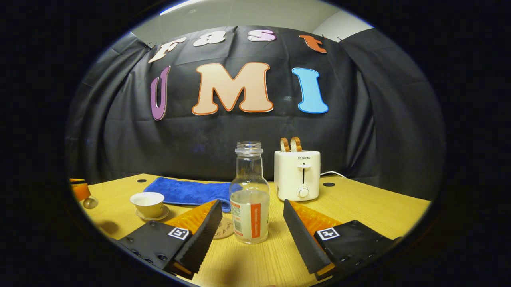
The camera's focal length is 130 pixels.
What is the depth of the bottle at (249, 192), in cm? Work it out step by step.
Actual size ≈ 6.0 cm
Endpoints: (229, 192), (269, 192)
Size in the image = 269 - 229 = 40 px
Depth = focal length × actual size / size in the image = 130 × 6.0 / 40 = 19.5 cm
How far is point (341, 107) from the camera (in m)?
0.587
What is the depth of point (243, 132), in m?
0.578
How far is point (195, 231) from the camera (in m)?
0.071
